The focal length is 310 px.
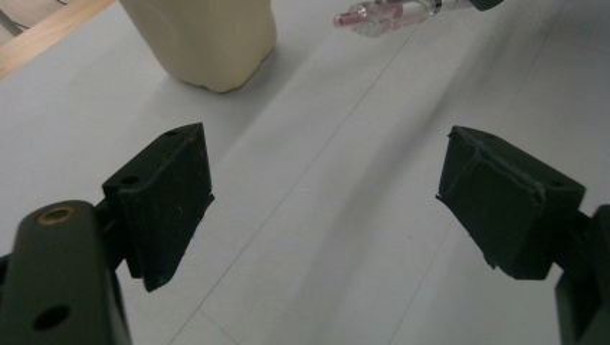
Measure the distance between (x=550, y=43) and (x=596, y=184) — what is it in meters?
0.124

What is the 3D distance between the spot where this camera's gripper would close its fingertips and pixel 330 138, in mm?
113

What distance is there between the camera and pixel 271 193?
0.202m

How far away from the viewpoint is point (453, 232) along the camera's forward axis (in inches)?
6.99

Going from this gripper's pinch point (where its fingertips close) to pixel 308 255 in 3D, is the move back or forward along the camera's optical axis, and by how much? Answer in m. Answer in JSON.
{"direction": "forward", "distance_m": 0.072}

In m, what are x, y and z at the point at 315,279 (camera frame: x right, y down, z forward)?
(0.006, 0.059, 0.172)

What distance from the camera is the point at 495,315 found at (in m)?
0.155

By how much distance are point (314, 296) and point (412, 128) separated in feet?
0.422

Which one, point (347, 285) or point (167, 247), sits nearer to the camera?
point (167, 247)

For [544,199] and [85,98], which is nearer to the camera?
[544,199]

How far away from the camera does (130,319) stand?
0.560 ft

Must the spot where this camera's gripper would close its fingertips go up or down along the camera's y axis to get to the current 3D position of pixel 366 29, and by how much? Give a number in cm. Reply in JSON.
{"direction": "up", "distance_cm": 6.0}

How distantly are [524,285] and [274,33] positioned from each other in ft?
0.787

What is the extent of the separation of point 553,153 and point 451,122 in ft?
0.207

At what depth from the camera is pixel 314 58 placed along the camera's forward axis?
0.850 feet

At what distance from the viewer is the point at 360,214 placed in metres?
0.188

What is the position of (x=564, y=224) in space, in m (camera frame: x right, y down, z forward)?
(0.056, 0.011, 0.067)

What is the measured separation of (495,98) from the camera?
0.725ft

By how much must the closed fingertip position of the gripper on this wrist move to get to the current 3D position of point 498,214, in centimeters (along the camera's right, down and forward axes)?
(4.3, 1.5, -3.1)

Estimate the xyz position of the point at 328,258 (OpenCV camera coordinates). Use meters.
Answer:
(0.013, 0.049, 0.178)

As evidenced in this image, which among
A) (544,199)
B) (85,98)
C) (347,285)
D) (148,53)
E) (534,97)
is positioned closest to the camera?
(544,199)

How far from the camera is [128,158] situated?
0.227m

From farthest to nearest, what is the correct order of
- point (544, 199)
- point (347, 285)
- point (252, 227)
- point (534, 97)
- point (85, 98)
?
point (85, 98)
point (534, 97)
point (252, 227)
point (347, 285)
point (544, 199)

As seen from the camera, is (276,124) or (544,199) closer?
(544,199)

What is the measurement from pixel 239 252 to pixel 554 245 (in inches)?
6.00

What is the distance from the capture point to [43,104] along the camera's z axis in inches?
10.45

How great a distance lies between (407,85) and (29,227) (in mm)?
231
